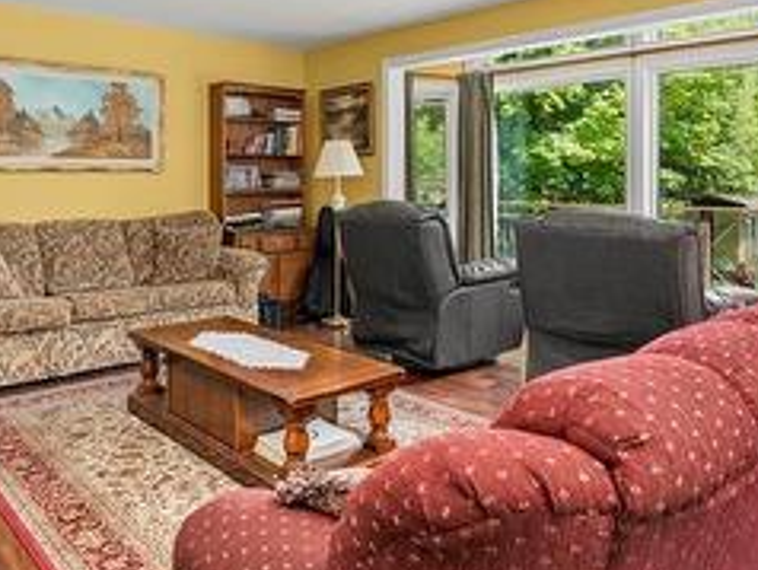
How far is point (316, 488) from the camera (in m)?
1.343
